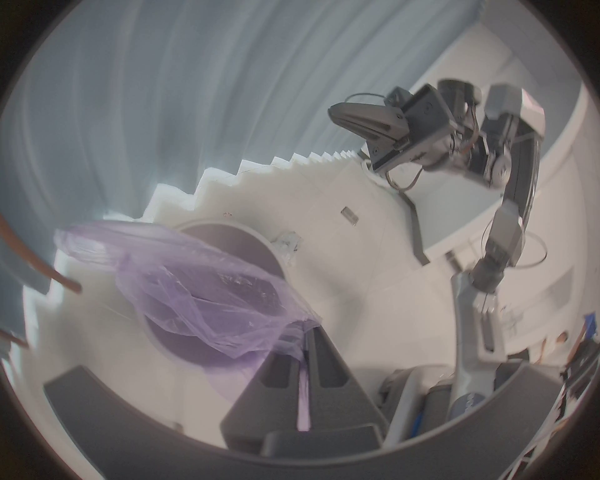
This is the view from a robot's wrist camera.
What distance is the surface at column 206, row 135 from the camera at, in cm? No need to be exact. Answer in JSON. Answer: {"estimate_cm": 44}
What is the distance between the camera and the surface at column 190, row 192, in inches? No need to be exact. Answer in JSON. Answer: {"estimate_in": 19}
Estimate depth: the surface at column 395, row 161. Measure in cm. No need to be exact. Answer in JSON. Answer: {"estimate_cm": 14}
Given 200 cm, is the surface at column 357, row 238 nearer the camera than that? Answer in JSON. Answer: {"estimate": true}
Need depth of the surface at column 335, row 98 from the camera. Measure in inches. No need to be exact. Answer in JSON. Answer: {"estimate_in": 25}
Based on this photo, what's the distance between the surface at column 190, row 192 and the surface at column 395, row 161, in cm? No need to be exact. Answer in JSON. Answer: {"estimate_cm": 59}
